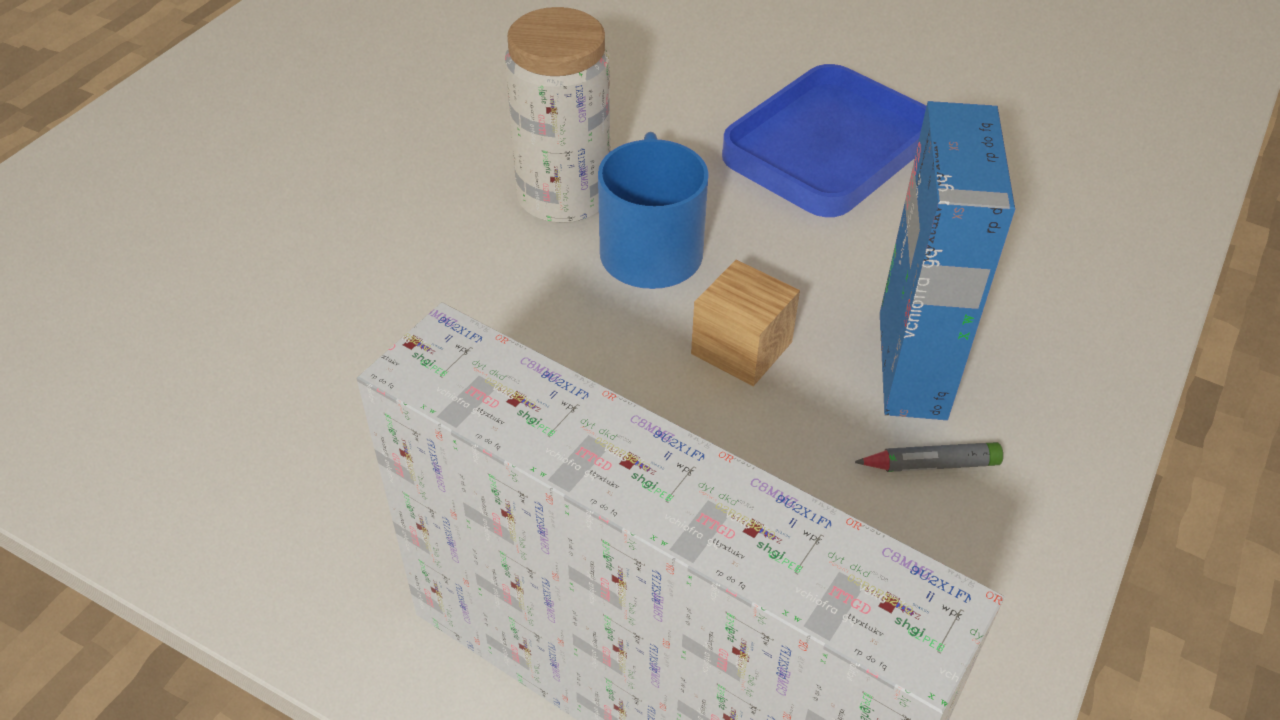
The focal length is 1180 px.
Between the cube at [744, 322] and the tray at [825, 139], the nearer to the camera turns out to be the cube.
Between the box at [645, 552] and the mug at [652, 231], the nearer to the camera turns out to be the box.
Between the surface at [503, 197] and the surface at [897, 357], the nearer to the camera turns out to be the surface at [897, 357].
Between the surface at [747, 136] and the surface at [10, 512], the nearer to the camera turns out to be the surface at [10, 512].
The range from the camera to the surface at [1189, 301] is 34.2 in.
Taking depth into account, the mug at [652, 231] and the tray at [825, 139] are 9.3 in apart.
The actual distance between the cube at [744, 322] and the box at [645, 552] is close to 12.7 in.
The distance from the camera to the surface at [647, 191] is 35.4 in.
